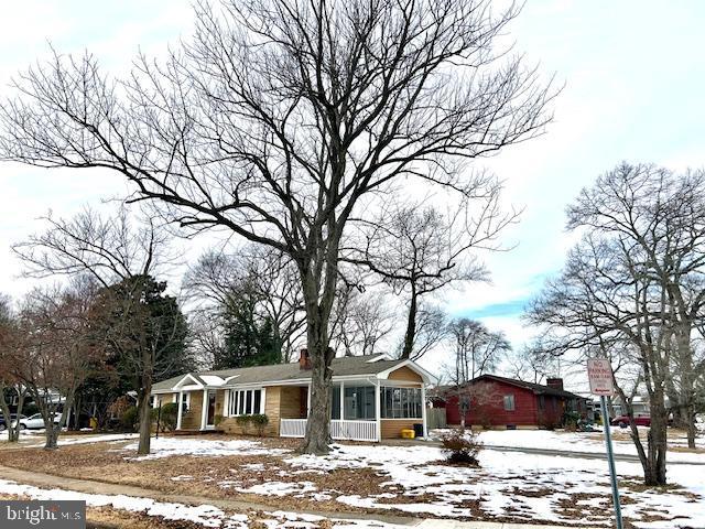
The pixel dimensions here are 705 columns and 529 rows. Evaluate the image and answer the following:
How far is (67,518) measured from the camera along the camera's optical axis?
296 inches

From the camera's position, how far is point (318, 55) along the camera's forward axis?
13.9 m

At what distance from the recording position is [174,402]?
33.9 meters

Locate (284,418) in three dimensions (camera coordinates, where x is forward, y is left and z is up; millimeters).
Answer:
(26688, 3463, -7855)

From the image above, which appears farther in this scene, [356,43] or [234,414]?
[234,414]

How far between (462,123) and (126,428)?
31.2 m

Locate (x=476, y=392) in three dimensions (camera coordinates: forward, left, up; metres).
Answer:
(37.59, -8.92, -9.24)

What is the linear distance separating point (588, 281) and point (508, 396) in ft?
80.0

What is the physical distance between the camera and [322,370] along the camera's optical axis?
55.7ft

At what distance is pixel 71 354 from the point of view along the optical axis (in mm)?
21766

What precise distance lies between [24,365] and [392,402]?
16020 millimetres

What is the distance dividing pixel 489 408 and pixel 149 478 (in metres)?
30.5

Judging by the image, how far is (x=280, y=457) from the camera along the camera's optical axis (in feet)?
52.0

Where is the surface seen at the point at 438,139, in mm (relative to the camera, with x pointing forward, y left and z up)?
(15391, -2549, 3686)

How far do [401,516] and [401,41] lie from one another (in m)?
11.4

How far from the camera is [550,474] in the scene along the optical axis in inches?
513

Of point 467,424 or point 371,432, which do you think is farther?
point 467,424

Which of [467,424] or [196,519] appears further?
[467,424]

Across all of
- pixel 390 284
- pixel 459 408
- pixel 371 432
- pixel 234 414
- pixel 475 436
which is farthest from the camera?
pixel 459 408

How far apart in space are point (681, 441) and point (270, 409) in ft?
71.5

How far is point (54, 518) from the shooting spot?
24.3 feet

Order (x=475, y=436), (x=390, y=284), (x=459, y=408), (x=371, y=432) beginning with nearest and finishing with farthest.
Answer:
(x=475, y=436) → (x=390, y=284) → (x=371, y=432) → (x=459, y=408)

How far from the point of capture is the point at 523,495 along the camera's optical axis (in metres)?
10.1
